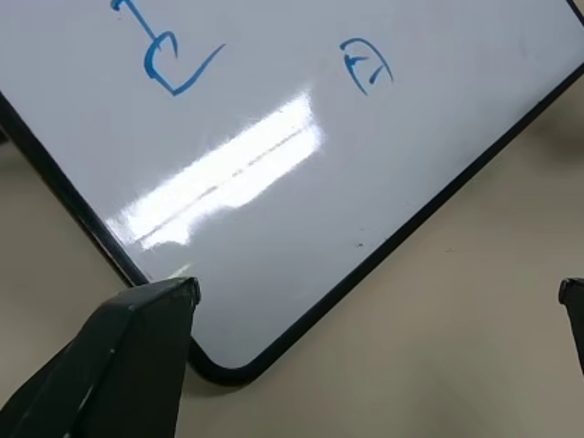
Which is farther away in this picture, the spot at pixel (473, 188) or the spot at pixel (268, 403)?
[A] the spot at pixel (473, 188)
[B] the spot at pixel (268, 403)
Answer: A
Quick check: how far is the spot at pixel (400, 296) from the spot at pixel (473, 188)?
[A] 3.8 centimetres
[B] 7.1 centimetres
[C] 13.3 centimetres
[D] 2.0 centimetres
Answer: B
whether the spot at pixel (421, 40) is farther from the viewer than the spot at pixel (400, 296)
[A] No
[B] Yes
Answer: B
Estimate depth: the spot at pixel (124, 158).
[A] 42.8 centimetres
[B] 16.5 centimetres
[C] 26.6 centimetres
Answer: B
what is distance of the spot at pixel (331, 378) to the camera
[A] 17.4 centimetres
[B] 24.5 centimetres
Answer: A
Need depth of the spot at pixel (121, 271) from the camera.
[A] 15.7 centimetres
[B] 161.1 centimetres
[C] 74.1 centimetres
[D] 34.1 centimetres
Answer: A
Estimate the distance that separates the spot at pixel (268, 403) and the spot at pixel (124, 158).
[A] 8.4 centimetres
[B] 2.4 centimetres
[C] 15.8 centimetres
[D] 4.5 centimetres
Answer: A
